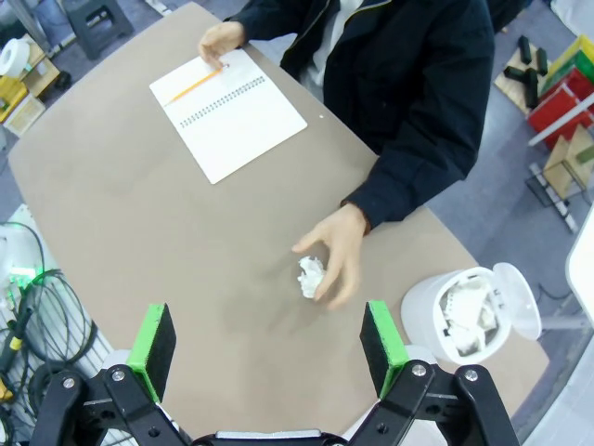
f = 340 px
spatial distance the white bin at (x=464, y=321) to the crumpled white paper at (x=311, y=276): 25 cm
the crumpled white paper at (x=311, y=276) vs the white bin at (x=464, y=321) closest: The white bin
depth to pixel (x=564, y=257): 157 cm
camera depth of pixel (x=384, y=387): 10 cm
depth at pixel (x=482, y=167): 162 cm
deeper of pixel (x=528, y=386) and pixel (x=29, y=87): Pixel (x=29, y=87)
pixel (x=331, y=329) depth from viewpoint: 54 cm
